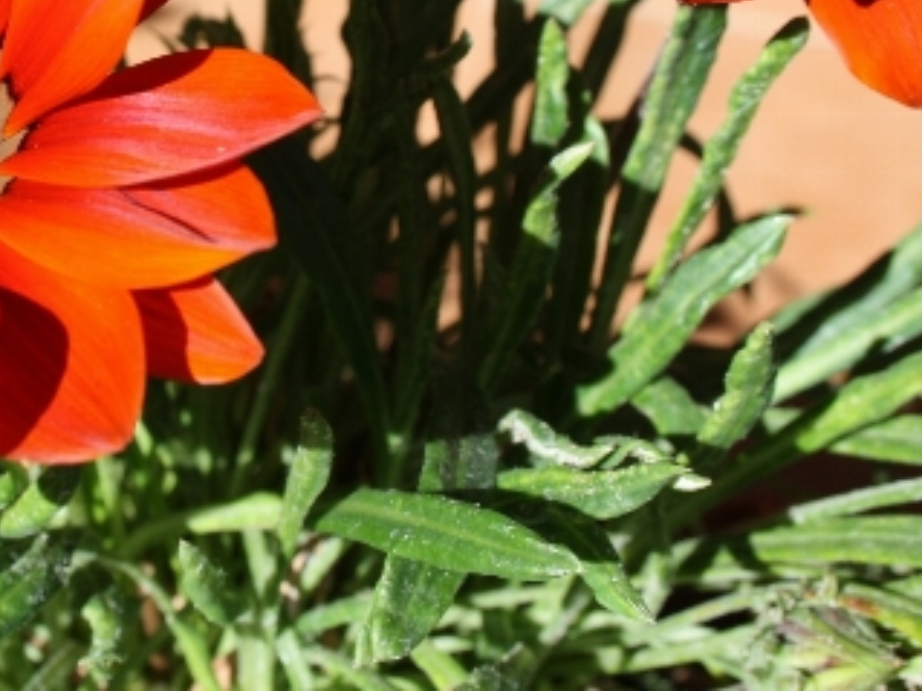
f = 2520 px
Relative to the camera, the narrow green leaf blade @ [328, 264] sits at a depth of twenty-two centimetres.
